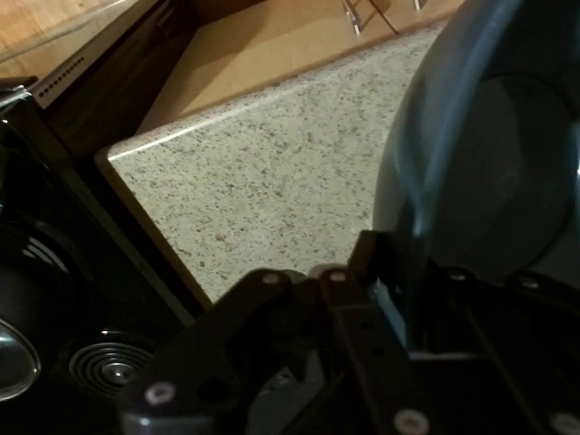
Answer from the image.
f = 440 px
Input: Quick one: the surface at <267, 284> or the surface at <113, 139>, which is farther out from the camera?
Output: the surface at <113, 139>
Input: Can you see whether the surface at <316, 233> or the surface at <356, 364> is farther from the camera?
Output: the surface at <316, 233>
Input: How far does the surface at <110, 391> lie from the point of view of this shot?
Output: approximately 28.6 inches
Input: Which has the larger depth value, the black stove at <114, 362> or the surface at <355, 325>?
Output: the black stove at <114, 362>
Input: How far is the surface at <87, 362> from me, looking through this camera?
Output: approximately 26.8 inches
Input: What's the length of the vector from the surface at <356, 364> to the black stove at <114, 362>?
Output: approximately 27.0 inches
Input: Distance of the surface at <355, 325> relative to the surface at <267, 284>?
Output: approximately 1.3 inches
